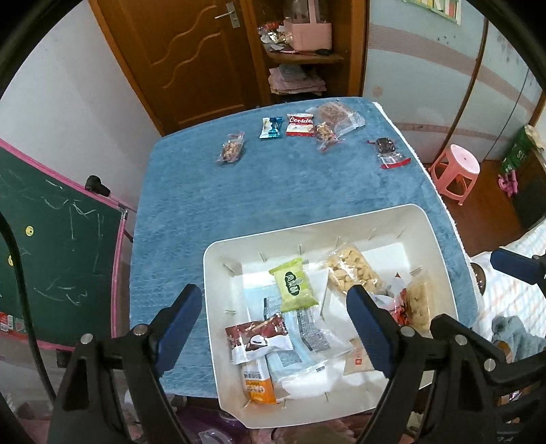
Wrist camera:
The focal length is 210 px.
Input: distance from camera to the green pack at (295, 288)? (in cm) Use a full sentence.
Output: The depth of the green pack at (295, 288) is 26.8 cm.
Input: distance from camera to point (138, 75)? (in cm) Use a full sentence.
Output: The depth of point (138, 75) is 92.0 cm.
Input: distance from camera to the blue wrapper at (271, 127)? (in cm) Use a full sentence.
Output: The depth of the blue wrapper at (271, 127) is 45.7 cm.
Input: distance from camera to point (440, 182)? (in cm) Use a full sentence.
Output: The depth of point (440, 182) is 97.9 cm.
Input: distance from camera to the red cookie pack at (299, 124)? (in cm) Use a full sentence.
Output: The depth of the red cookie pack at (299, 124) is 45.7 cm.
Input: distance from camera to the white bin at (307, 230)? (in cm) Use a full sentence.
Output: The depth of the white bin at (307, 230) is 27.4 cm.
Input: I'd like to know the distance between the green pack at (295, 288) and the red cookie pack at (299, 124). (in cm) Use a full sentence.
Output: The Euclidean distance from the green pack at (295, 288) to the red cookie pack at (299, 124) measures 38.4 cm.
